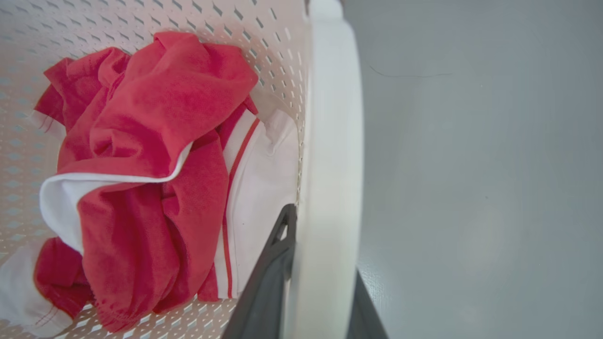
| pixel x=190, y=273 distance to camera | 152 millimeters |
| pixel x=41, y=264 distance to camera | 140 millimeters |
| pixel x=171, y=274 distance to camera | 151 millimeters |
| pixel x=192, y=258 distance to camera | 144 millimeters |
